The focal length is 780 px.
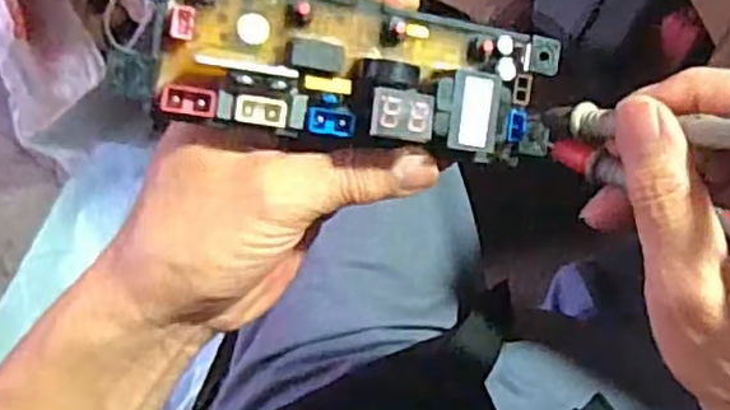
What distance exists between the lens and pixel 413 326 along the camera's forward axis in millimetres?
496

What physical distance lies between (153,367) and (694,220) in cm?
21.1

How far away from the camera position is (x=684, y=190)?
227mm

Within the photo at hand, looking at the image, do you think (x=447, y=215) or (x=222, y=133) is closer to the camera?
(x=222, y=133)

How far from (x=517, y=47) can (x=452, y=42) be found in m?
0.03

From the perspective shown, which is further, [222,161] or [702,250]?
[222,161]

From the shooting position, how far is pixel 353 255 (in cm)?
50.9

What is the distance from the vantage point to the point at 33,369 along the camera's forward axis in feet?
1.00

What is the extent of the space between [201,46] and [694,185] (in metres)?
0.17

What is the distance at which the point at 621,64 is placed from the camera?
0.78 m

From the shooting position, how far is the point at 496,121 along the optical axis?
0.947 ft

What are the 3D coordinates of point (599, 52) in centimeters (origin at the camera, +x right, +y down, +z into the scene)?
(24.3, -15.8, 77.8)

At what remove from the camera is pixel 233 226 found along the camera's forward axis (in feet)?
0.94

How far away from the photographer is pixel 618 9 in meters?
0.75

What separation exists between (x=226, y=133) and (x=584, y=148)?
12.9cm

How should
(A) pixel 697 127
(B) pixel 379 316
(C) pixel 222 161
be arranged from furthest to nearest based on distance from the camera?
1. (B) pixel 379 316
2. (C) pixel 222 161
3. (A) pixel 697 127

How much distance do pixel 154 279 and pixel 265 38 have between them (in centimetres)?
9.3

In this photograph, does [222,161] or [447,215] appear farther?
[447,215]

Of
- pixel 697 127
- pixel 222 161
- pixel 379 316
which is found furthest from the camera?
pixel 379 316

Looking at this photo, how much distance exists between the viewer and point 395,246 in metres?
0.52

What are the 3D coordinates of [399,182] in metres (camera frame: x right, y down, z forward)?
(0.014, -0.009, 0.299)

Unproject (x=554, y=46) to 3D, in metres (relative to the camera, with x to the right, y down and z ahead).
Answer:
(0.078, -0.066, 0.313)

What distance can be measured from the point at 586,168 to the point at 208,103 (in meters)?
0.13
